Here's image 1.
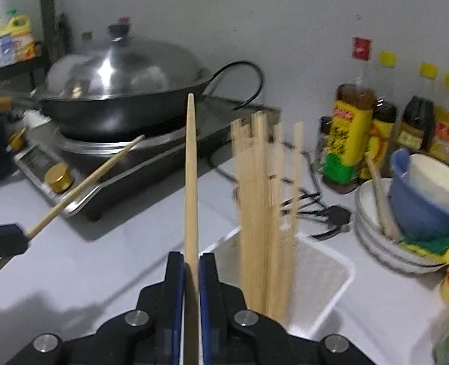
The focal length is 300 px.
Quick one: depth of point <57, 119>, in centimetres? 40.0
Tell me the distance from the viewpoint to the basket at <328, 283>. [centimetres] 21.7
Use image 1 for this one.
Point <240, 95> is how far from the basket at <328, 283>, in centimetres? 54.1
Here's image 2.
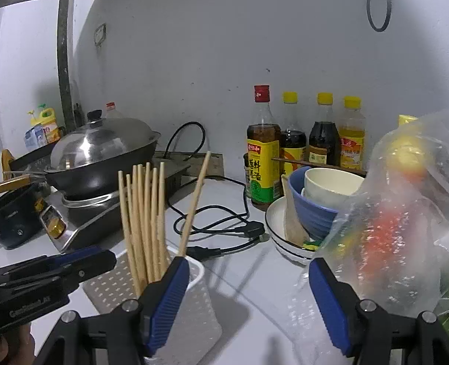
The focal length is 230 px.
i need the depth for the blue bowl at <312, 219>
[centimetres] 29.6
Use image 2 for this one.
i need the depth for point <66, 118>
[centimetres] 95.5
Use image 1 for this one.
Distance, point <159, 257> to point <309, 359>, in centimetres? 31.4
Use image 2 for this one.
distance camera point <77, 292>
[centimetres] 30.6
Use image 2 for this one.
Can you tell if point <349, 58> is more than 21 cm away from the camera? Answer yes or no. yes
